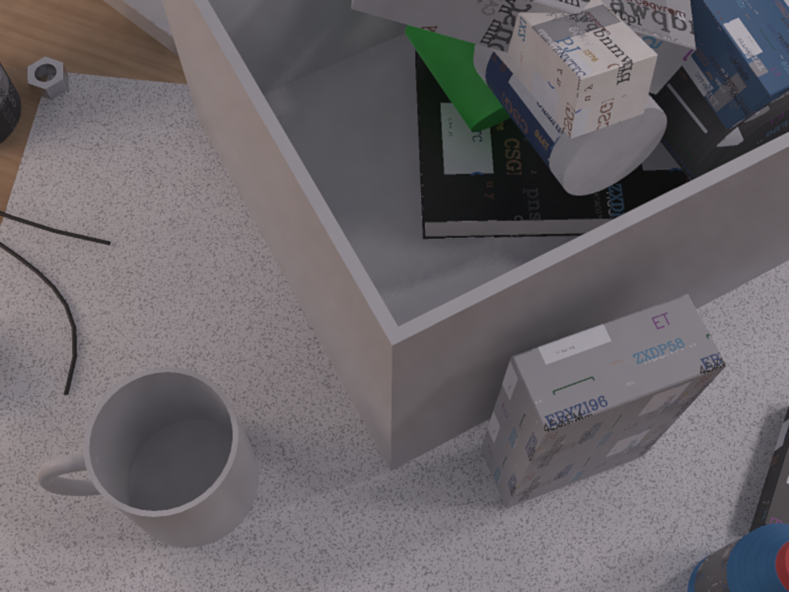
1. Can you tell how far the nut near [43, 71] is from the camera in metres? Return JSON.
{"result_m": 0.734}
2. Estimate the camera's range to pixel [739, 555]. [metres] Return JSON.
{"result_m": 0.512}
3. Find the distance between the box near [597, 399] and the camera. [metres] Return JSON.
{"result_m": 0.461}
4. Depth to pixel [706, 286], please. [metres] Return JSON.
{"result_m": 0.622}
